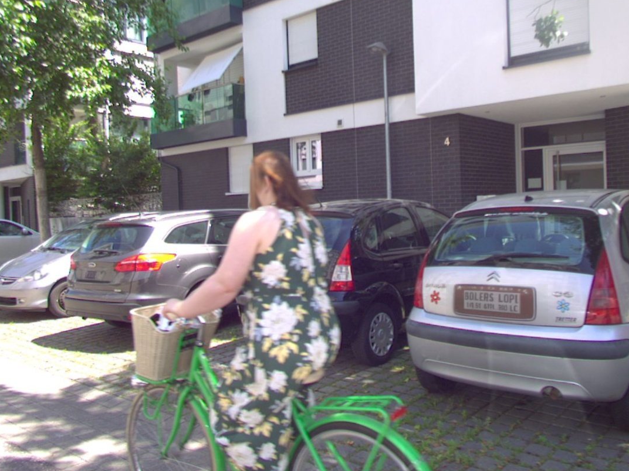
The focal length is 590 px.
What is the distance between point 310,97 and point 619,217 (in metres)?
10.7

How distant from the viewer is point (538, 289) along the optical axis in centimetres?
355

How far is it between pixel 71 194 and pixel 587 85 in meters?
20.7

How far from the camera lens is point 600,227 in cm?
422

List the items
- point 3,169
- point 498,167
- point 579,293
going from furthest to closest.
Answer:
point 3,169, point 498,167, point 579,293

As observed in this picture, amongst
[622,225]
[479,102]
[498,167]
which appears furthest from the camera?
[498,167]

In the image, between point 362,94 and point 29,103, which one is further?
point 362,94

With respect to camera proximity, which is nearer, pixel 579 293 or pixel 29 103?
pixel 579 293

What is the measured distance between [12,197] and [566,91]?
29.8 m

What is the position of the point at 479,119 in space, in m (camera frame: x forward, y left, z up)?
(11.87, -3.41, 2.33)

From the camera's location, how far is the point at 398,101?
474 inches

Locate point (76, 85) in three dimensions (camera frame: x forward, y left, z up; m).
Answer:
(10.16, 4.12, 2.53)

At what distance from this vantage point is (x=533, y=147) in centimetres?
1293

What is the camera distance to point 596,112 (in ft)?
38.6

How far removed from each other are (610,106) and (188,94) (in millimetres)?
12731

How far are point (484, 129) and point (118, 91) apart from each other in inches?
285

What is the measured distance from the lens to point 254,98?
1493 cm

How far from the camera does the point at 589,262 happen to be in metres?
3.56

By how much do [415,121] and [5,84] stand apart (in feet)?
25.0

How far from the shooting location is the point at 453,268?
13.2 feet

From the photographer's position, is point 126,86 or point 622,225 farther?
point 126,86

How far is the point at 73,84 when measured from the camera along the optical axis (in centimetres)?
1049

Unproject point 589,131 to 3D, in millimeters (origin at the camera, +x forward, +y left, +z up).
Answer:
(15400, -7367, 2714)
